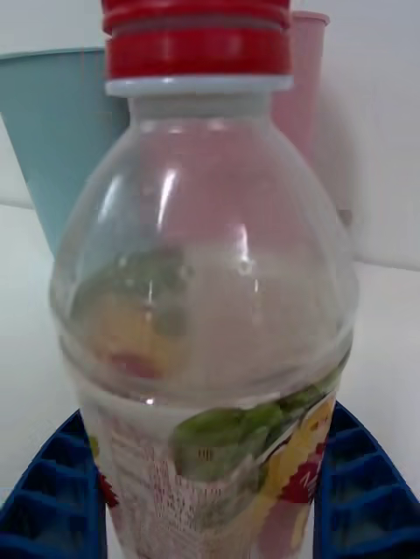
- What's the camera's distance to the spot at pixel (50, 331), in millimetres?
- 323 mm
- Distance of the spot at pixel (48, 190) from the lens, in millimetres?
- 342 mm
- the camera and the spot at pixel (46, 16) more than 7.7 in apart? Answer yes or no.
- Yes
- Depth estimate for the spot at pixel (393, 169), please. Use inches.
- 13.2 in
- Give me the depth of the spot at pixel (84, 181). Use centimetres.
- 33.1 cm
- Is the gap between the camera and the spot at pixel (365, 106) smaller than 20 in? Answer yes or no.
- Yes
